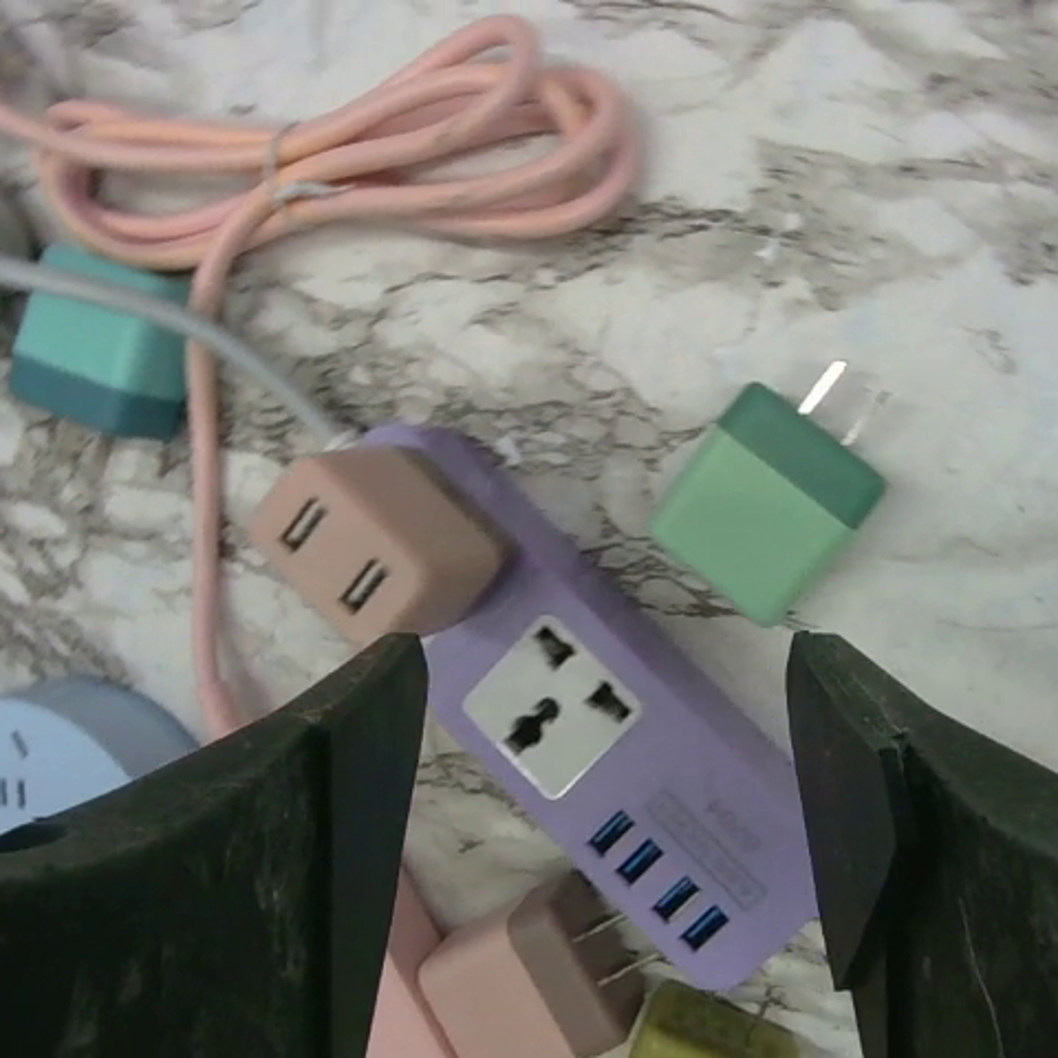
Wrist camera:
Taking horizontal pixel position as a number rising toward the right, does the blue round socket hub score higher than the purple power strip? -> No
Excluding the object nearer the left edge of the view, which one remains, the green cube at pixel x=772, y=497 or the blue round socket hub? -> The green cube
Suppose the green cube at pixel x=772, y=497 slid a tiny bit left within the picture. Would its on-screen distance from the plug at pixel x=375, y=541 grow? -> No
